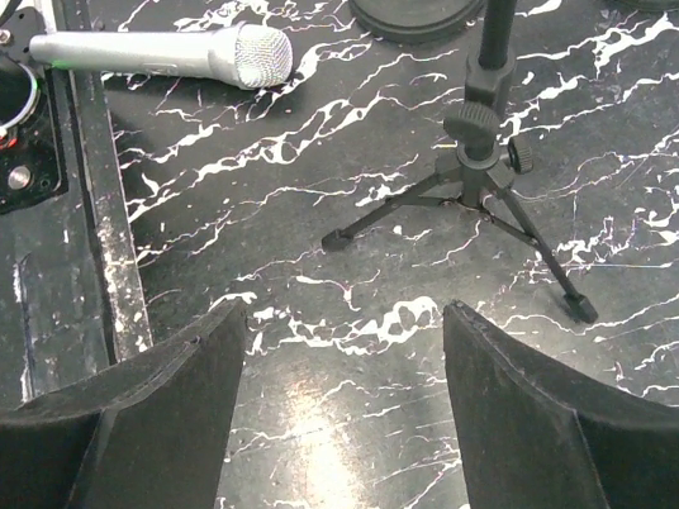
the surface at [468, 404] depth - 117 mm.
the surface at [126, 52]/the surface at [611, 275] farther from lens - The surface at [126, 52].
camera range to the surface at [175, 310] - 368 mm.
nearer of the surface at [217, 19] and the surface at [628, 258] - The surface at [628, 258].
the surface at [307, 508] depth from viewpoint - 319 mm.
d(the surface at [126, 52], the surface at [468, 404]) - 399 mm.
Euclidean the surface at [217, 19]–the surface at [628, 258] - 375 mm.
